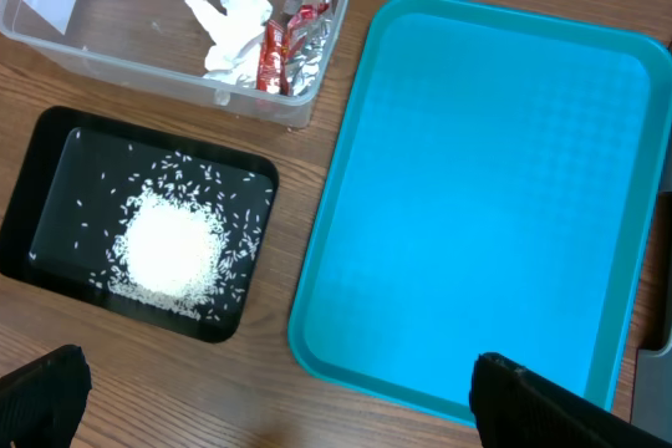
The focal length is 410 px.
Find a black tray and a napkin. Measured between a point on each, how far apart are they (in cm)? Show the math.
Black tray: pixel (32, 212), depth ≈ 44.3 cm
Napkin: pixel (232, 31), depth ≈ 41.0 cm
Difference across the image ≈ 28.9 cm
Depth difference = 44.3 - 41.0 = 3.3 cm
Straight-line distance = sqrt(difference across the image^2 + depth difference^2) = sqrt(28.9^2 + 3.3^2) = 29.1 cm
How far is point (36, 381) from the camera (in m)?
0.076
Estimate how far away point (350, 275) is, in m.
0.414
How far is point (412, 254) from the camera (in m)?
0.410
